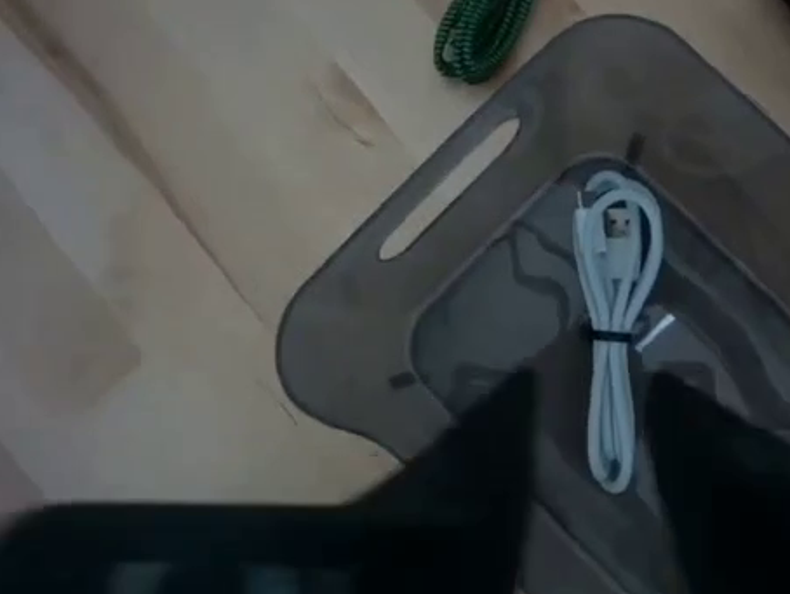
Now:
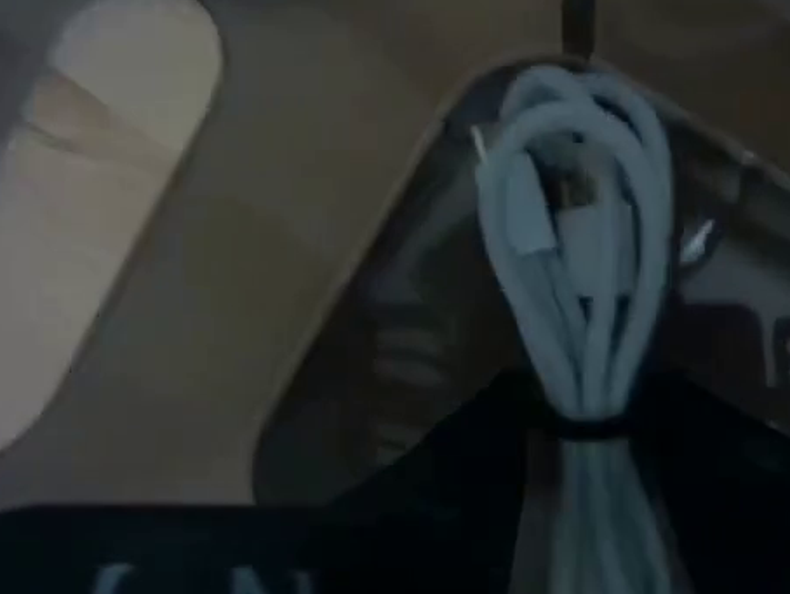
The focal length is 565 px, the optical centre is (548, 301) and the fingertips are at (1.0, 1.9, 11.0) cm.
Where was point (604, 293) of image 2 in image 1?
[627, 278]
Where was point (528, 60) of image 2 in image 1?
[607, 158]
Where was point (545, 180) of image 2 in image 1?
[606, 223]
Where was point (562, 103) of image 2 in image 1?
[619, 190]
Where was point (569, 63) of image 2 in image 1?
[625, 168]
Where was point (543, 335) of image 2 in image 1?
[599, 290]
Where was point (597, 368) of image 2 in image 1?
[620, 310]
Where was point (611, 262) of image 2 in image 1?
[632, 265]
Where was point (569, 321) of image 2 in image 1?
[608, 288]
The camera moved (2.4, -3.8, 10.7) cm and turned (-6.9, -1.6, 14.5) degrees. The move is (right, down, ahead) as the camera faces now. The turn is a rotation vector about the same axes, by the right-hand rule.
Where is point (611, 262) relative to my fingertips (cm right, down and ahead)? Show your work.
Match in image 1: (632, 265)
Lens distortion: small
Corrected for the turn = (632, 265) rotated by (6.9, 1.6, -14.5) degrees = (629, 174)
Parallax in y = 174 - 262 = -88 px
Pixels from centre = 174 - 301 = -127 px
Depth = (focal length × move down - pixels from centre × move ahead) / parallax = (565 × (-3.8) - (-127) × 10.7) / (-88) = (-2147 - (-1358.9)) / (-88) = -788.1 / (-88) = 9.0 cm
Right of the camera = (x - centre x) × depth / focal length = (611 - 548) × 9.0 / 565 = 1.0 cm
Down from the camera = (y - centre y) × depth / focal length = (262 - 301) × 9.0 / 565 = -0.6 cm
Offset = (right, down, depth) - fingertips = (1.0, -0.6, 9.0) - (1.0, 1.9, 11.0) = (0.0, -2.5, -2.0) cm
Would the fingertips close on that exact spot? no
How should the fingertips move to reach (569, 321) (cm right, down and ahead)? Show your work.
Match in image 1: (608, 288)
Lens distortion: small
Corrected for the turn = (608, 288) rotated by (6.9, 1.6, -14.5) degrees = (611, 203)
Parallax in y = 203 - 321 = -118 px
Pixels from centre = 203 - 301 = -98 px
Depth = (focal length × move down - pixels from centre × move ahead) / parallax = (565 × (-3.8) - (-98) × 10.7) / (-118) = (-2147 - (-1048.6)) / (-118) = -1098.4 / (-118) = 9.3 cm
Right of the camera = (x - centre x) × depth / focal length = (569 - 548) × 9.3 / 565 = 0.3 cm
Down from the camera = (y - centre y) × depth / focal length = (321 - 301) × 9.3 / 565 = 0.3 cm
Offset = (right, down, depth) - fingertips = (0.3, 0.3, 9.3) - (1.0, 1.9, 11.0) = (-0.7, -1.6, -1.7) cm
Would the fingertips close on that exact spot? no
